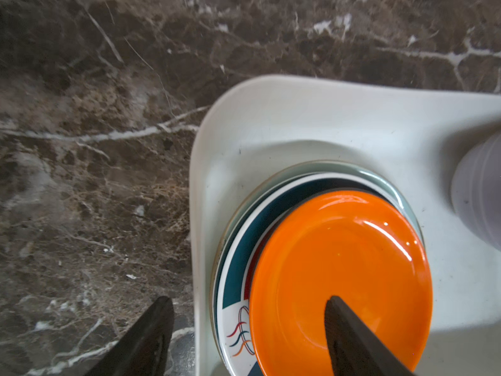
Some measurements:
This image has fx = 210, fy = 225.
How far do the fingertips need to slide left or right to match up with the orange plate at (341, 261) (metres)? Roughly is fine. right by 0.08 m
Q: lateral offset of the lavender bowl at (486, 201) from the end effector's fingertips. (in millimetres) right by 205 mm
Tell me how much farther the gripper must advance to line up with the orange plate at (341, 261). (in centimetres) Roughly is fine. 7 cm
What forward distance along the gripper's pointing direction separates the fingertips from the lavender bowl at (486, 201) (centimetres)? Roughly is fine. 9 cm
